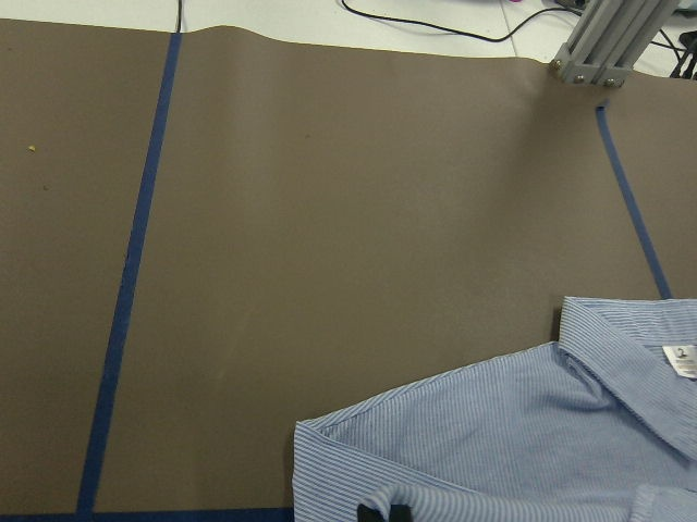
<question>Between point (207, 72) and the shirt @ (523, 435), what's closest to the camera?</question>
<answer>the shirt @ (523, 435)</answer>
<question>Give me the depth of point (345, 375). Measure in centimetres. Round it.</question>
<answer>~33 centimetres</answer>
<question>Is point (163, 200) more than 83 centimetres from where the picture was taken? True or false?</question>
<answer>false</answer>
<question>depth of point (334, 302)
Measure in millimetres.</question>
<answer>~352 millimetres</answer>
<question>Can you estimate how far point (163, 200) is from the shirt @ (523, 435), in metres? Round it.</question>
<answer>~0.30 metres</answer>
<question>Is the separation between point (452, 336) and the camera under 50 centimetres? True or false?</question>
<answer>true</answer>
